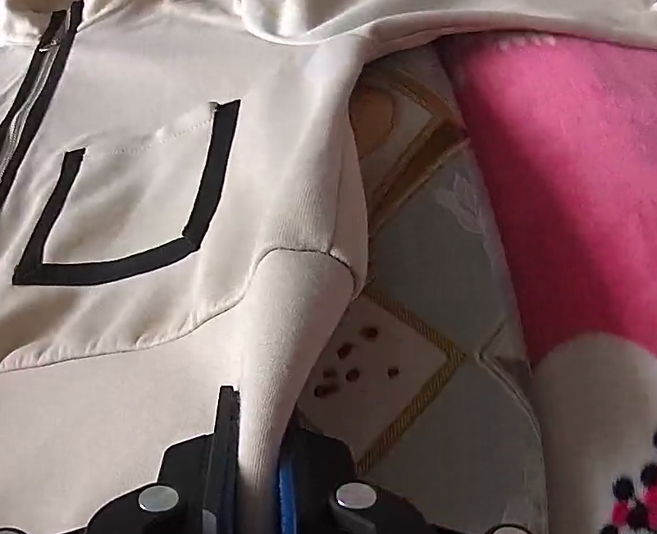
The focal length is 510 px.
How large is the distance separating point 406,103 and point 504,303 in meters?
0.138

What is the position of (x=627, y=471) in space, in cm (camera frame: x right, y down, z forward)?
(13.3, 8.5, 17.9)

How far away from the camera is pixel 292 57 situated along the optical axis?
31.8 centimetres

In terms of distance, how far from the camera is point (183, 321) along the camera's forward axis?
0.214 m

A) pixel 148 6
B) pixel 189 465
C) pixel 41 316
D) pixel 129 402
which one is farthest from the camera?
pixel 148 6

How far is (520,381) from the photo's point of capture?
0.665ft

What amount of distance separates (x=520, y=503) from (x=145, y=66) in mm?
375

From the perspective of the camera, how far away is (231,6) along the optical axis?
1.315 feet

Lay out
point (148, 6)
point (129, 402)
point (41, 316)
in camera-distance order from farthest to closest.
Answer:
point (148, 6)
point (41, 316)
point (129, 402)

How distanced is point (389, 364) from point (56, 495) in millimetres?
144

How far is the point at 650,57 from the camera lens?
1.059ft

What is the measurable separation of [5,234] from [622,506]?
0.354 m

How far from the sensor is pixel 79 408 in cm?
18.5

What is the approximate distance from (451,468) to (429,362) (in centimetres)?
4.5

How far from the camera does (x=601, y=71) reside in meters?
0.295

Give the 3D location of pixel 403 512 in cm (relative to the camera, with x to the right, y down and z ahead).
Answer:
(1.3, 3.9, 7.4)

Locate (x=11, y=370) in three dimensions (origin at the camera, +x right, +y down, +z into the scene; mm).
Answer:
(-145, 48, 197)

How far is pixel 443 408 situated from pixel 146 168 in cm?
21.1

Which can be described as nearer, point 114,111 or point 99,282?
point 99,282

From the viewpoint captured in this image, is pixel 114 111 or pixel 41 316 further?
pixel 114 111

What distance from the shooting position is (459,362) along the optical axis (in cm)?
20.3

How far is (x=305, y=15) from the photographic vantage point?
0.348 m

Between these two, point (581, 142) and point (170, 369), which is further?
point (581, 142)
